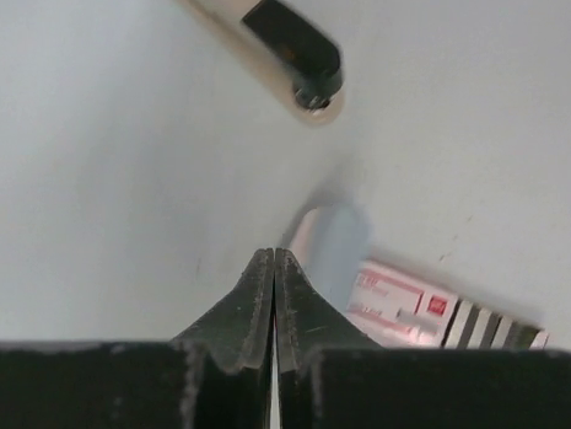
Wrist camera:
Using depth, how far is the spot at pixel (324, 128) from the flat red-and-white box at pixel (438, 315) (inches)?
About 5.5 inches.

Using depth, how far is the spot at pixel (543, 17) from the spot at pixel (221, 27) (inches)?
About 8.7 inches.

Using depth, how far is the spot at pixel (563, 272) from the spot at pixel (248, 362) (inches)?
About 11.8 inches.

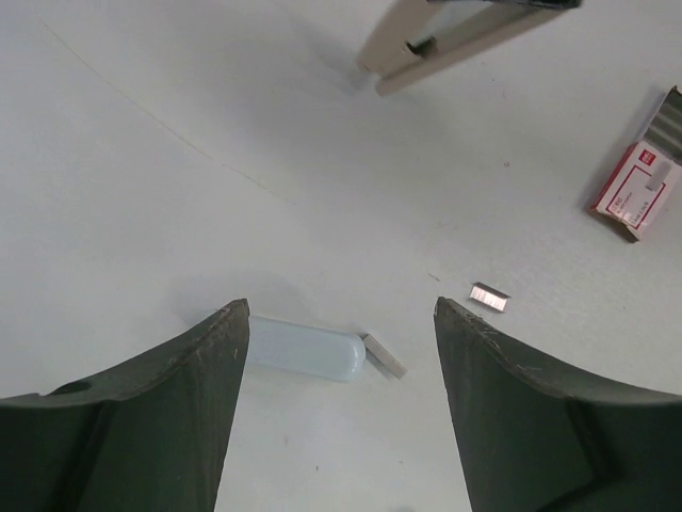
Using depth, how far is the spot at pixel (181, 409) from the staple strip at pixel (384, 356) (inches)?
About 8.2 inches.

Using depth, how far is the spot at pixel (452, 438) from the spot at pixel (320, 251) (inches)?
About 6.2 inches.

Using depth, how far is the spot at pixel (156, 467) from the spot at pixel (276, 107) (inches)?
About 11.3 inches.

